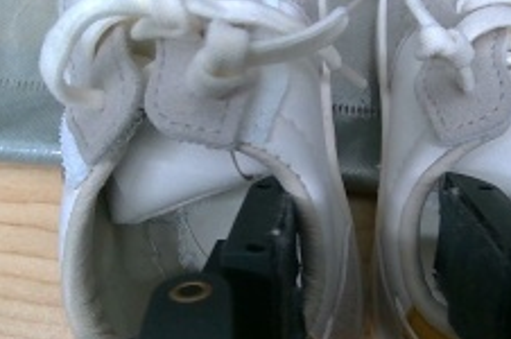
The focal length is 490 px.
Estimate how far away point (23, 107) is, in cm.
16.7
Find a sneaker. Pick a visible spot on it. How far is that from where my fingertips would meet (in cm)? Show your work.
Where the fingertips would meet: at (368, 224), depth ≈ 11.2 cm
Sneaker: at (188, 55), depth ≈ 9.5 cm
Ahead = object depth - fingertip depth = 9.5 - 11.2 = -1.7 cm
Right of the fingertips ≈ -3.6 cm
Down from the fingertips ≈ -3.4 cm
Straight-line distance = √(ahead² + right² + down²) = √((-1.7)² + (-3.6)² + (-3.4)²) = 5.2 cm
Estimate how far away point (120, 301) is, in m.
0.122
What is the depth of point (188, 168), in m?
0.104
